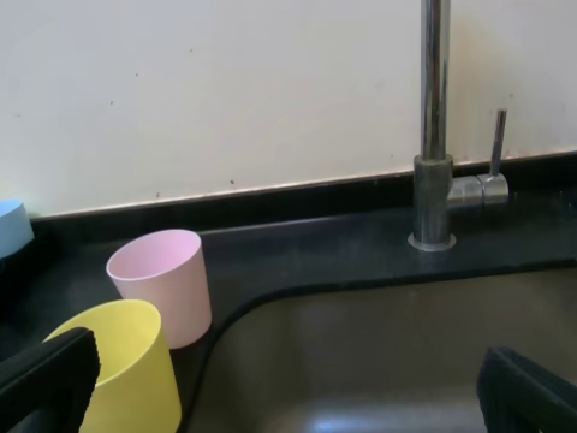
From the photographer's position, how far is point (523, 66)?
0.437 m

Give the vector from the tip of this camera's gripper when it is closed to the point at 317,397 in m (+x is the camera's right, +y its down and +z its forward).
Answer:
(0.026, 0.128, 0.255)

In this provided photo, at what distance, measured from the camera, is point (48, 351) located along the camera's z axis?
0.082 m

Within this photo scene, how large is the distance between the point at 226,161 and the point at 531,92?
366mm

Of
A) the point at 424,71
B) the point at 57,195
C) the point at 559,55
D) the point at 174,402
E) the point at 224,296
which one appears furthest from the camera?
the point at 57,195

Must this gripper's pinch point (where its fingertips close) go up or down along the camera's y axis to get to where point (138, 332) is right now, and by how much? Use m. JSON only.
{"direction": "down", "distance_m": 0.046}

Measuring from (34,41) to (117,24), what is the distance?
9.9 cm

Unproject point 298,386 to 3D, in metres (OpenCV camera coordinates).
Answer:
(0.009, 0.154, 0.354)

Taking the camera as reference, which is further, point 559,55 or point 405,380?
point 559,55

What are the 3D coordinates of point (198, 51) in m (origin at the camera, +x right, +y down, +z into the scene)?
(-0.100, -0.185, 0.441)

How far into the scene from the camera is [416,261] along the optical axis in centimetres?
39.3

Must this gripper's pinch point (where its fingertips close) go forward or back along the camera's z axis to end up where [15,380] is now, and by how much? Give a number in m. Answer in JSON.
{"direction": "back", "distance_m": 0.026}

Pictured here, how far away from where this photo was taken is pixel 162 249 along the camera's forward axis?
1.207 ft

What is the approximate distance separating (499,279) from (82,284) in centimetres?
44.7

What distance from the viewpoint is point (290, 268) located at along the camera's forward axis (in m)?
0.418

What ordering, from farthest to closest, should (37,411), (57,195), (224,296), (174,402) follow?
(57,195) > (224,296) > (174,402) > (37,411)

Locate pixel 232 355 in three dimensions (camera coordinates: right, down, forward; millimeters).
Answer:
(-48, 120, 338)

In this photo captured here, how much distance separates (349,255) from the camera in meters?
0.421

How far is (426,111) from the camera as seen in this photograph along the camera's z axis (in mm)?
359

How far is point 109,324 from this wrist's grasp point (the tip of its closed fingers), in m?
0.220

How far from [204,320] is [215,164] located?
0.219 m

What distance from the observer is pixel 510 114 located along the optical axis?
0.459 metres

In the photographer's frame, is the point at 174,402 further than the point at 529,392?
Yes

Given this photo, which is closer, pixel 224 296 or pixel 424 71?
pixel 424 71

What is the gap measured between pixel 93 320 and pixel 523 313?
1.193ft

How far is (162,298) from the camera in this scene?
1.016 ft

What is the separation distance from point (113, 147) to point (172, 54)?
139mm
